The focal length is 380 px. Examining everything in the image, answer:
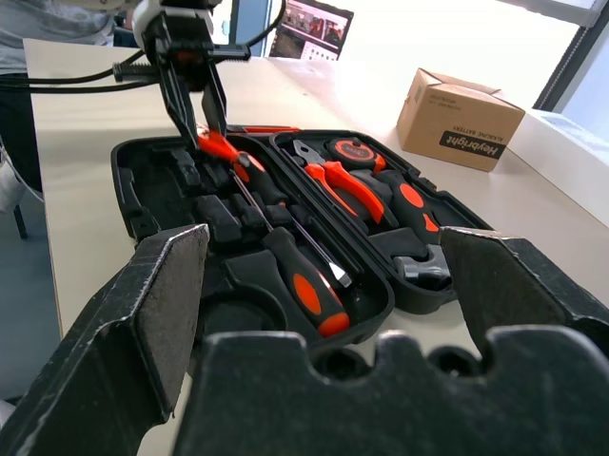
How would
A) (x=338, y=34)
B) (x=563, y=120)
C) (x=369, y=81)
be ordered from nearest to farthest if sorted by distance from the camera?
(x=563, y=120) < (x=369, y=81) < (x=338, y=34)

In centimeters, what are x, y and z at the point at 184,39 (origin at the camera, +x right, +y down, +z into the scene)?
(-9.5, -15.4, 30.5)

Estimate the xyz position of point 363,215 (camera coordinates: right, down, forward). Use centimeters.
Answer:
(5.5, -1.1, 32.5)

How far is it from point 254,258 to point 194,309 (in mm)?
157

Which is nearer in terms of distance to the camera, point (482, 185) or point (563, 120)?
point (482, 185)

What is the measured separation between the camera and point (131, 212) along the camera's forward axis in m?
0.246

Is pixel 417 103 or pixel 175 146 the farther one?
pixel 417 103

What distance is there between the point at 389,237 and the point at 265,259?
105 millimetres

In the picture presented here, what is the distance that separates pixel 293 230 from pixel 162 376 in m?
0.225

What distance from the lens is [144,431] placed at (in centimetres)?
6.5

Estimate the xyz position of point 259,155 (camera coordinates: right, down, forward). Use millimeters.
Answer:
(-39, -70, 366)

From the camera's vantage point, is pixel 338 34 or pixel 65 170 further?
pixel 338 34

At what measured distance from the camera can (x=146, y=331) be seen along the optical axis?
0.061 metres

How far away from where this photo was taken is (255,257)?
0.809 feet

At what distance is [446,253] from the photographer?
10.2cm

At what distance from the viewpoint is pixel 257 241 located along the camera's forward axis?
275 millimetres

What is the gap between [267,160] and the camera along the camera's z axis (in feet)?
1.164

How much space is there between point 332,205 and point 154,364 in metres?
0.251

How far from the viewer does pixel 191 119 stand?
31.9 cm

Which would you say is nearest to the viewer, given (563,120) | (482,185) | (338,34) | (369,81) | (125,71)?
(125,71)

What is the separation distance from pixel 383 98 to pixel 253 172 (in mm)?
479

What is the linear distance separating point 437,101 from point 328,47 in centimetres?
81.7

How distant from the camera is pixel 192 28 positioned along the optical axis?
1.022ft
